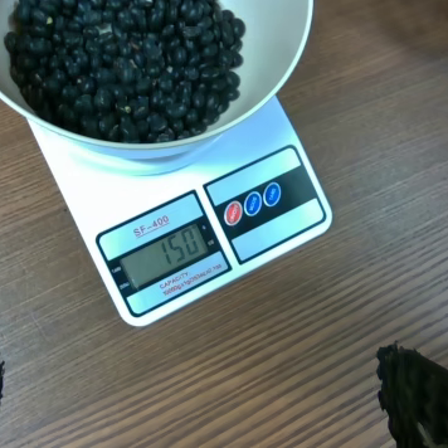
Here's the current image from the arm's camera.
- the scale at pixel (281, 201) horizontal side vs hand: right
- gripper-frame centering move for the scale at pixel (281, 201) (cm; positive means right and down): 5.3, 3.4
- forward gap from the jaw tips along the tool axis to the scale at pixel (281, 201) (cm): 17.6
